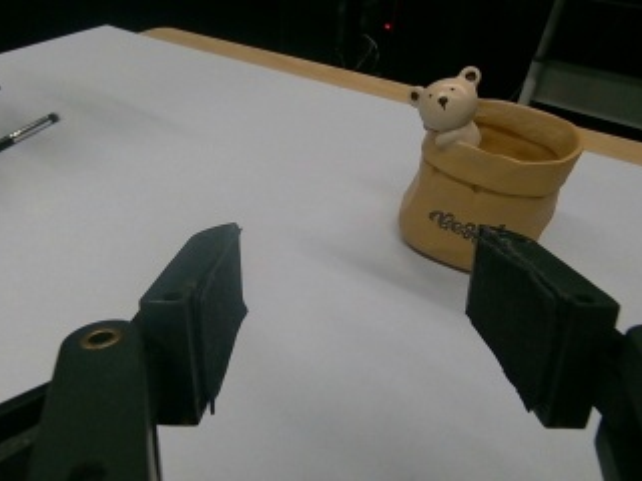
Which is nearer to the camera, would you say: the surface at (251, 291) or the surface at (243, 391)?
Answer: The surface at (243, 391)
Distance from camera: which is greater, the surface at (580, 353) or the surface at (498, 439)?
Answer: The surface at (498, 439)
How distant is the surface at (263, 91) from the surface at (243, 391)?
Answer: 342 mm
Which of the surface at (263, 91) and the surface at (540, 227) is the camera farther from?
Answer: The surface at (263, 91)
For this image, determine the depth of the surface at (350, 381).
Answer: 200 mm
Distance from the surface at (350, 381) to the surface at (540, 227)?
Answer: 129 mm
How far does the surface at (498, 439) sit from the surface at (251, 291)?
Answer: 139 mm
